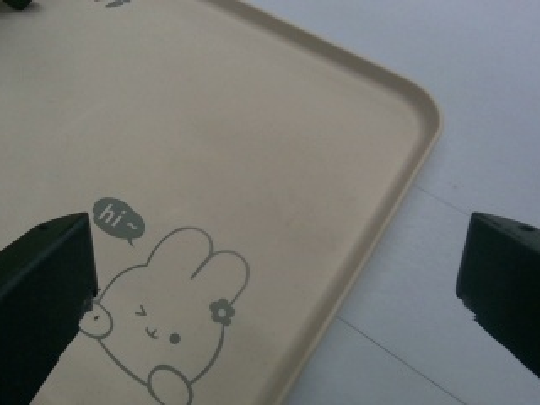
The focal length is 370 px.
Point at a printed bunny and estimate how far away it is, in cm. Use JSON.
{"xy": [172, 326], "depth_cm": 16.9}
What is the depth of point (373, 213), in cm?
20.3
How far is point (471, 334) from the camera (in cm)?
17.6
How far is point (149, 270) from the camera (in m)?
0.181
